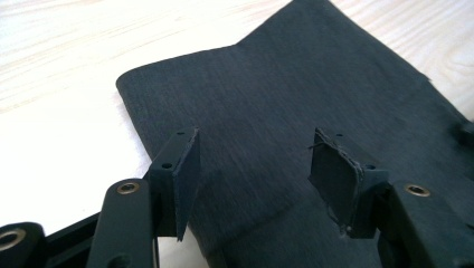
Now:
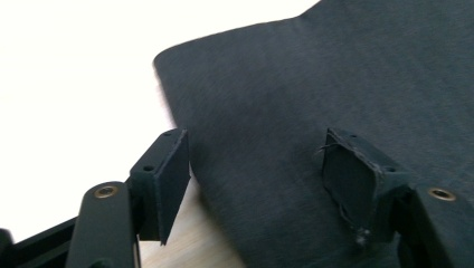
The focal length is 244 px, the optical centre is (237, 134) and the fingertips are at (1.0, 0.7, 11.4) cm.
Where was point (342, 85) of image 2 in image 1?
[268, 96]
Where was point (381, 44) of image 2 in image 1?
[296, 65]
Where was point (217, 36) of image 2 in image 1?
[167, 61]
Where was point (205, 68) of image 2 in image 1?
[158, 84]
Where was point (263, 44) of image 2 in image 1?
[205, 66]
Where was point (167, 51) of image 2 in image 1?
[127, 74]
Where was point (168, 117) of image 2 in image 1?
[130, 132]
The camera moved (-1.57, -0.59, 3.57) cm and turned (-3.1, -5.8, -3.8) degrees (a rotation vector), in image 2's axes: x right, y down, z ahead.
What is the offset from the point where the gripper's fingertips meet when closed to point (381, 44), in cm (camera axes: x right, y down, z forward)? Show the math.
Match in image 1: (296, 65)
Lens distortion: small
Corrected for the turn = (296, 65) rotated by (3.1, 5.8, 3.8) degrees = (329, 53)
Parallax in x = 329 - 381 = -52 px
Pixels from centre = 329 - 237 = 92 px
Depth = (focal length · move right - pixels from centre · move ahead) / parallax = (244 · (-1.57) - 92 · 3.57) / (-52) = (-383.08 - 328.44) / (-52) = -711.52 / (-52) = 13.7 cm
Right of the camera = (x - centre x) · depth / focal length = (381 - 237) · 13.7 / 244 = 8.1 cm
Down from the camera = (y - centre y) · depth / focal length = (44 - 134) · 13.7 / 244 = -5.1 cm
From the fingertips = (right, down, depth) - fingertips = (8.1, -5.1, 13.7) - (1.0, 0.7, 11.4) = (7.1, -5.8, 2.3) cm
Between the fingers? no
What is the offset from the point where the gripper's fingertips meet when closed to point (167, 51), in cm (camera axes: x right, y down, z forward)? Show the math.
Match in image 1: (127, 74)
Lens distortion: small
Corrected for the turn = (127, 74) rotated by (3.1, 5.8, 3.8) degrees = (159, 56)
Parallax in x = 159 - 167 = -8 px, too small to triangulate
Depth by eye ≈ 14.6 cm
Right of the camera = (x - centre x) · depth / focal length = (167 - 237) · 14.6 / 244 = -4.2 cm
Down from the camera = (y - centre y) · depth / focal length = (51 - 134) · 14.6 / 244 = -5.0 cm
From the fingertips = (right, down, depth) - fingertips = (-4.2, -5.0, 14.6) - (1.0, 0.7, 11.4) = (-5.2, -5.7, 3.2) cm
Between the fingers? no
